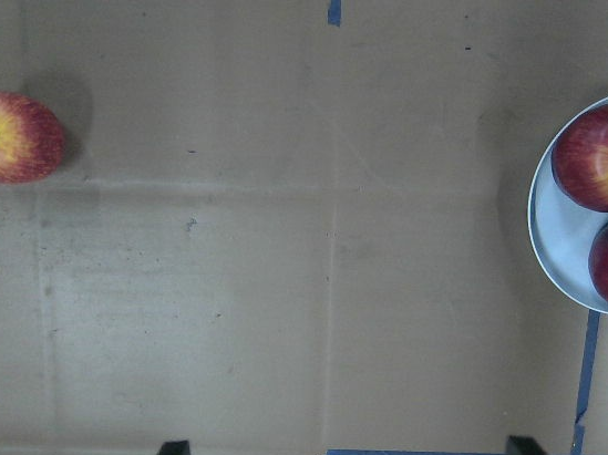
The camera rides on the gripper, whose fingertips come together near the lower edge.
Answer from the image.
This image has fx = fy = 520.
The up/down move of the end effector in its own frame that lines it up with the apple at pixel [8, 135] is 13 cm up.
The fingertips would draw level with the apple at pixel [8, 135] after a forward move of 22 cm.
